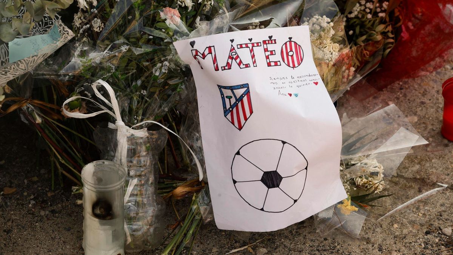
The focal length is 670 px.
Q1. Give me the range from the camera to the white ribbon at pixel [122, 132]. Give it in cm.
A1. ~95 cm

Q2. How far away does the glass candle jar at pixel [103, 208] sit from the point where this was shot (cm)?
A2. ~91 cm

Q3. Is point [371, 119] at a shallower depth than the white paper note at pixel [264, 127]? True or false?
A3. False

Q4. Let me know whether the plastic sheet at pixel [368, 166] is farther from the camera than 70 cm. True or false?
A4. True

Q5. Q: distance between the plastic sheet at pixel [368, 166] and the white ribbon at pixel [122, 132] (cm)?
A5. ~39 cm

